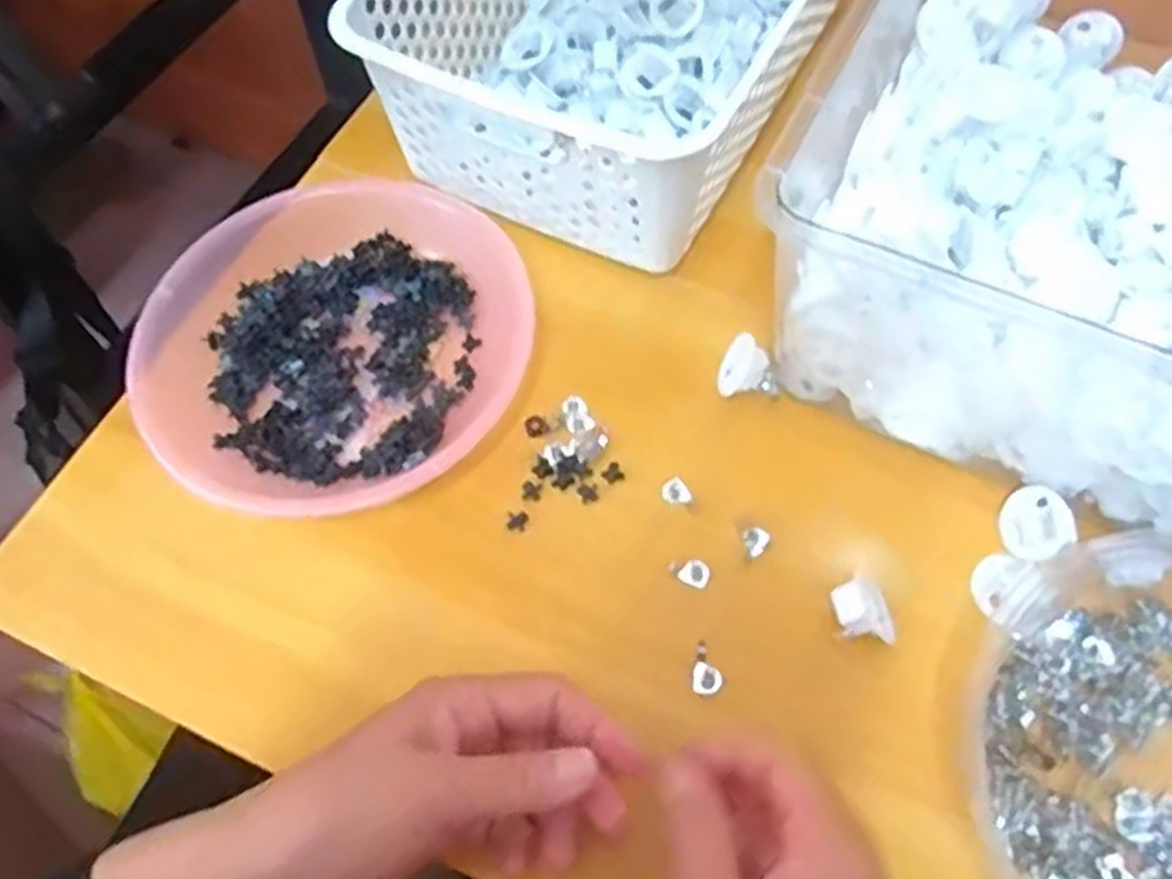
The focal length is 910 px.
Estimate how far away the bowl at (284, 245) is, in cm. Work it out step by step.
Opposite edges: (129, 345), (534, 342)
True span ≈ 20.5 cm
Span in pixels = √((534 - 129)² + (345 - 342)²) = 405 px
Depth = focal length × true span / span in pixels = 910 × 20.5 / 405 = 46.1 cm
